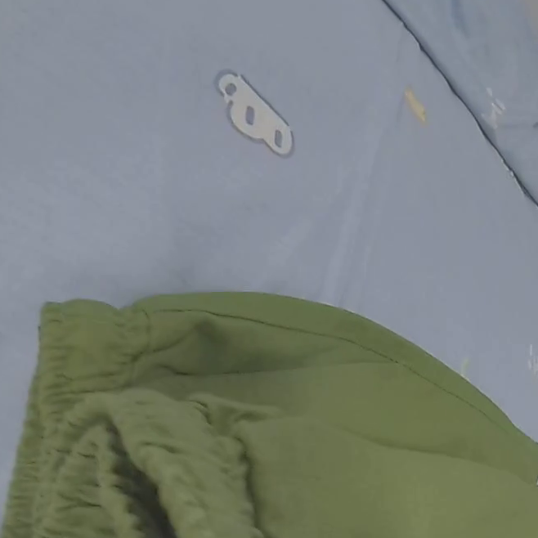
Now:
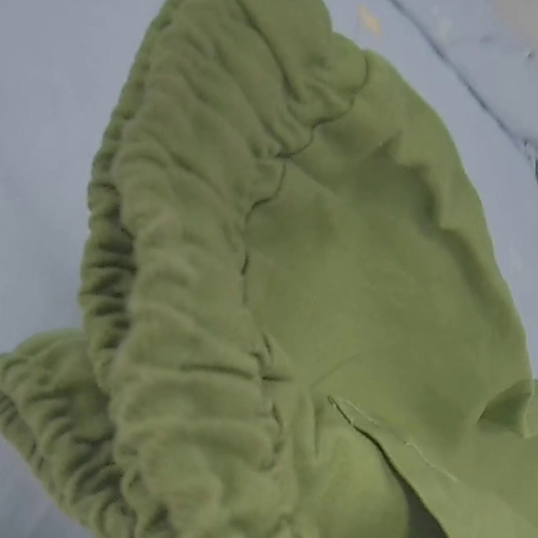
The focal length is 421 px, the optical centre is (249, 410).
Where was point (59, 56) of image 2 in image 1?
[55, 170]
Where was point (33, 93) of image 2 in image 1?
[22, 215]
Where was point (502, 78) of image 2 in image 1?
out of view
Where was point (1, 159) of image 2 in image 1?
out of view
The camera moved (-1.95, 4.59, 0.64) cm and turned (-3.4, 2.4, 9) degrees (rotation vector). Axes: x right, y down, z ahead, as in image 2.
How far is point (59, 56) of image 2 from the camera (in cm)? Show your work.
In image 1: (55, 170)
Lens distortion: too large to triangulate
Depth by eye ~ 11.5 cm
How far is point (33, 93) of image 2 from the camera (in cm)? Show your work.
In image 1: (22, 215)
Lens distortion: too large to triangulate
Depth by eye ~ 11.0 cm
